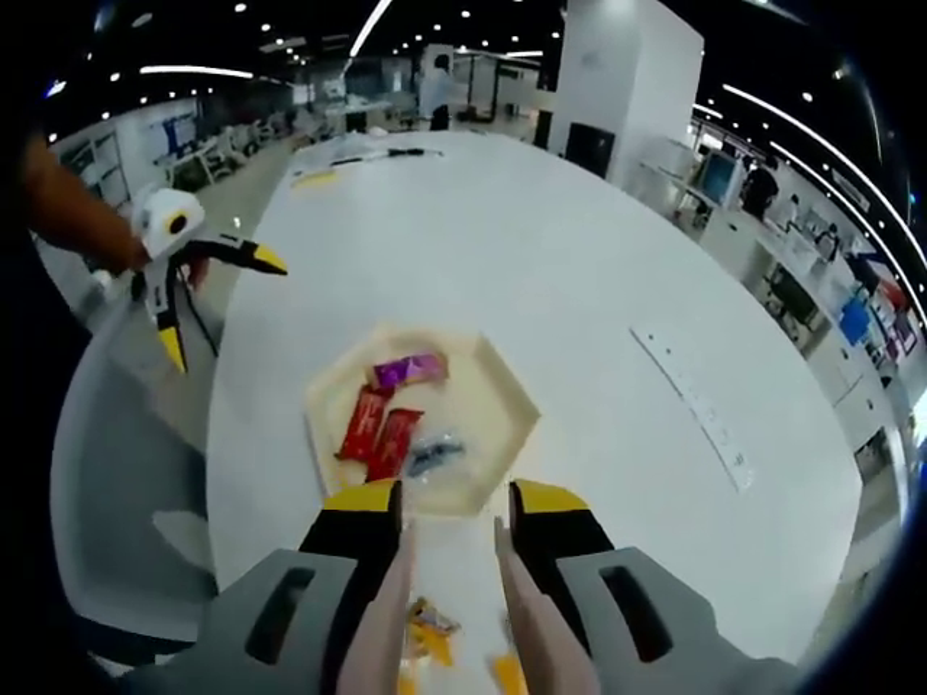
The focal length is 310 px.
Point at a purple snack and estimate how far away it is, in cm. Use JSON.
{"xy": [420, 368], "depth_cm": 31.5}
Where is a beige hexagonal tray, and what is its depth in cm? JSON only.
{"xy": [481, 404], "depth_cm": 30.7}
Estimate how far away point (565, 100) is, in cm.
219.3
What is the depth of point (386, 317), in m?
0.393
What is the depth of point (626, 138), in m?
1.875
